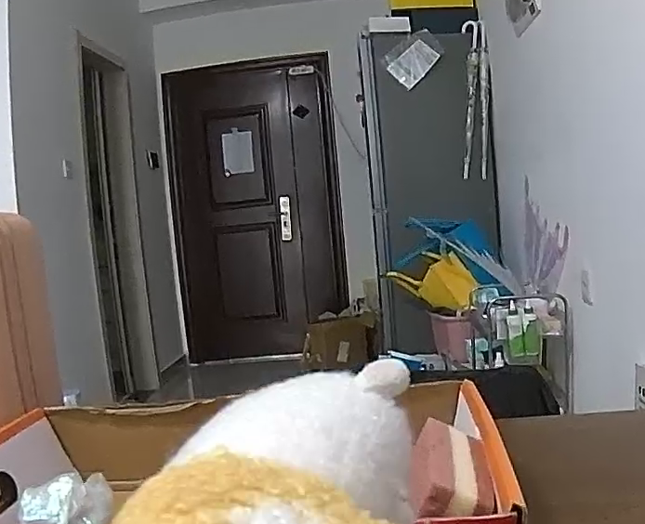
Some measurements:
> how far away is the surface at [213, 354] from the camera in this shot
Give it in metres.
4.94
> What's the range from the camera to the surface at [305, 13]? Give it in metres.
4.72
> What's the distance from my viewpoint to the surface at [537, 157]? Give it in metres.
2.31
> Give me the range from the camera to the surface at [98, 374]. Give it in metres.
3.41
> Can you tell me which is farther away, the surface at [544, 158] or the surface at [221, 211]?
surface at [221, 211]
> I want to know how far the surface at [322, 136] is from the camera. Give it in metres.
4.83
